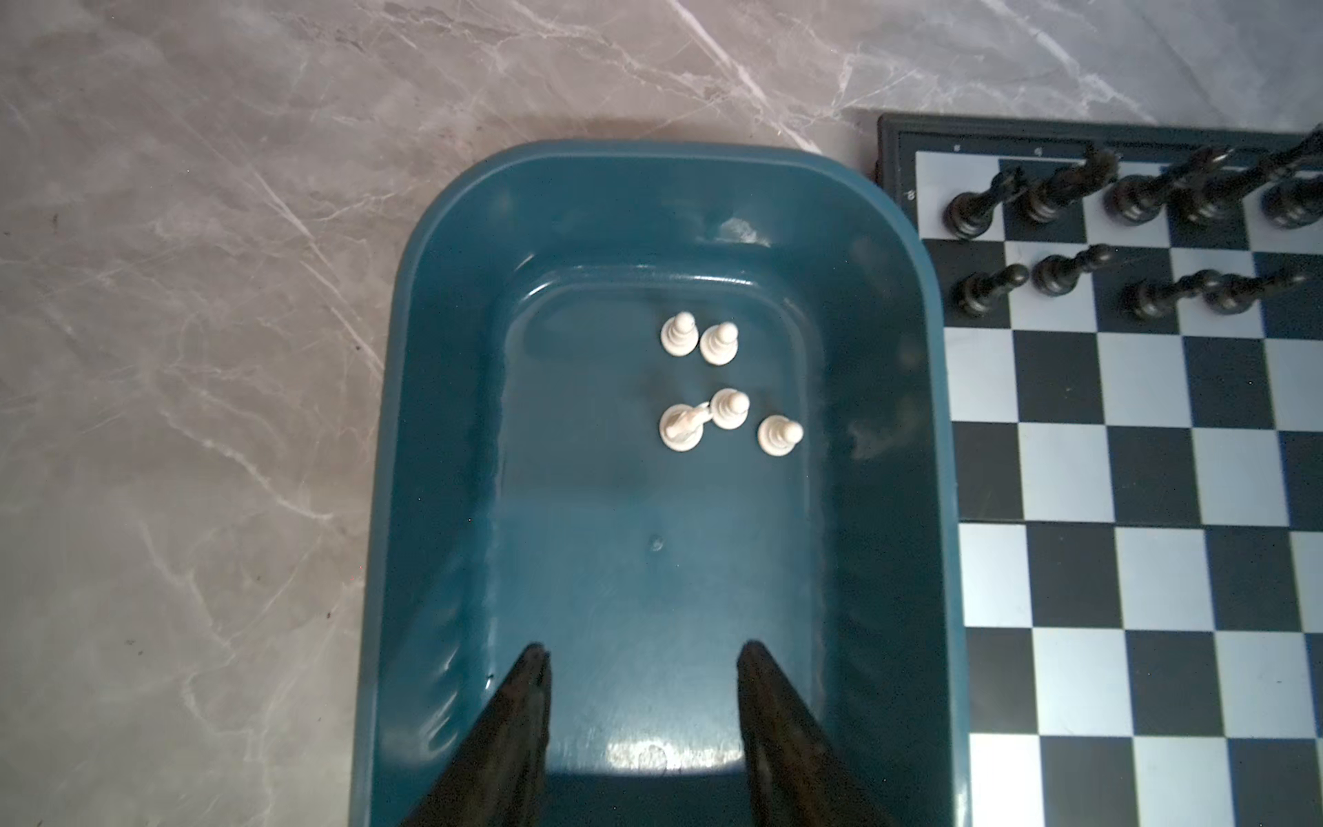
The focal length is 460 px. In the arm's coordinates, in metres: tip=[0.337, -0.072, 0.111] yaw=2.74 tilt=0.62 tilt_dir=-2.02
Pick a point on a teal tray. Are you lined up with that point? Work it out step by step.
Teal tray: pixel (443, 429)
Going straight down, the gripper lands at: (631, 578)
Gap right in the picture: about -0.064 m
Gap up in the picture: about 0.053 m
Picture right, in the arm's axes = (cos(yaw), sin(yaw)) = (cos(2.74), sin(2.74)) = (-0.920, 0.391)
Picture up, in the arm's axes = (-sin(yaw), cos(yaw)) = (-0.391, -0.920)
Move = gap right * picture right + gap up * picture up = -0.064 * (-0.920, 0.391) + 0.053 * (-0.391, -0.920) = (0.038, -0.074) m
Goal = tip + move = (0.337, -0.072) + (0.038, -0.074) = (0.375, -0.146) m
Length of the move = sqrt(0.038^2 + (-0.074)^2) = 0.083 m
Lined up (within 0.02 m)? 0.083 >= 0.02, so no
